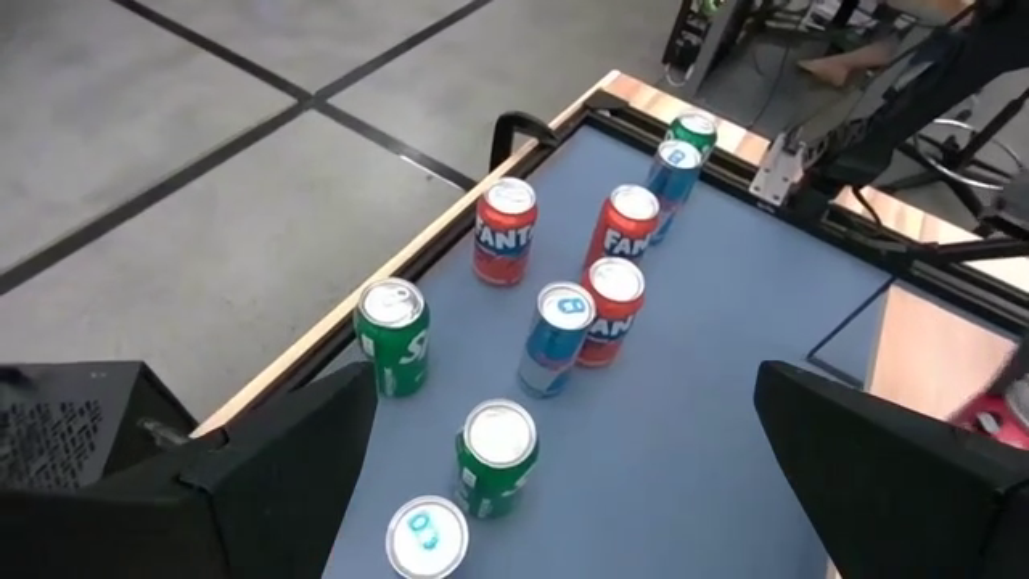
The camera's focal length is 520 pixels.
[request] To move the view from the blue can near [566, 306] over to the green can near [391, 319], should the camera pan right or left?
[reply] left
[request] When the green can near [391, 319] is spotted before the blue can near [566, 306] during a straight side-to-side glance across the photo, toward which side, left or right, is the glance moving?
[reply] right
